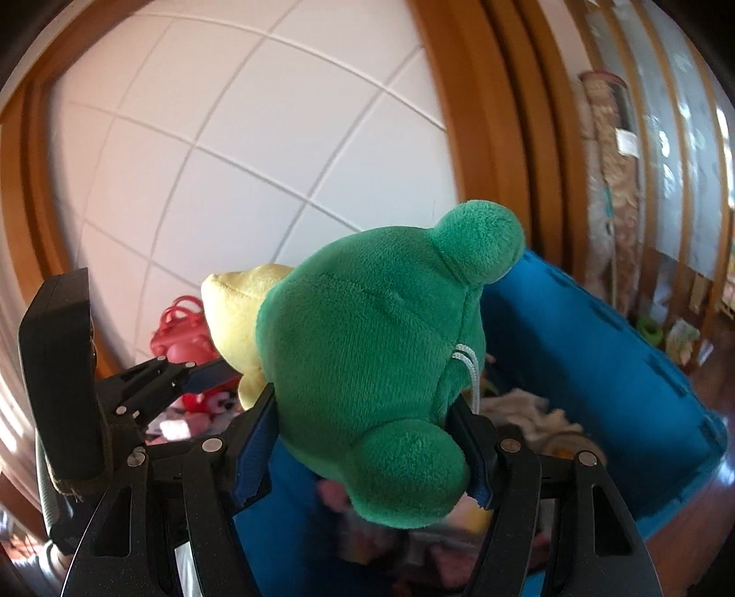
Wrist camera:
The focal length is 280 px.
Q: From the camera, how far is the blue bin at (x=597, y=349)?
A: 25.7 cm
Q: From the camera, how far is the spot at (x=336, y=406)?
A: 8.6 cm
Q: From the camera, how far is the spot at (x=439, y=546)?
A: 20.4 cm
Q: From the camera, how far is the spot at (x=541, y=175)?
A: 63.6 cm
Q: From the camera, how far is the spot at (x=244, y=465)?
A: 6.7 cm
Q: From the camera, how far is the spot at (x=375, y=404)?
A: 8.4 cm
